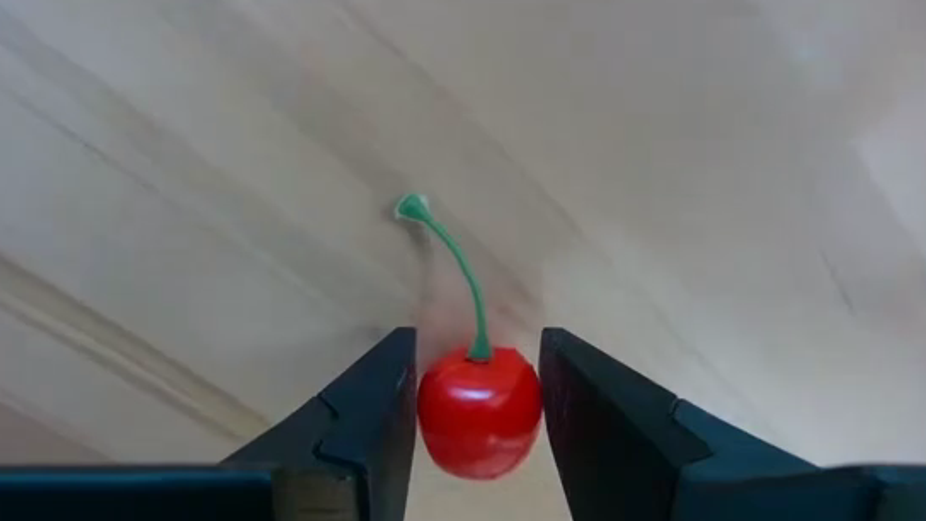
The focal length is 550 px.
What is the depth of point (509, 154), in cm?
9.8
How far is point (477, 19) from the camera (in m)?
0.09
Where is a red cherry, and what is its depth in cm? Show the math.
Pixel: (480, 399)
Opposite edges: (479, 361), (479, 479)
Span in pixels = 479 − 361 = 118 px
Physical span ≈ 2.2 cm
Depth = focal length × physical span ÷ span in pixels = 550 × 2.2 ÷ 118 = 10.3 cm
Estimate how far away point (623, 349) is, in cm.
11.9
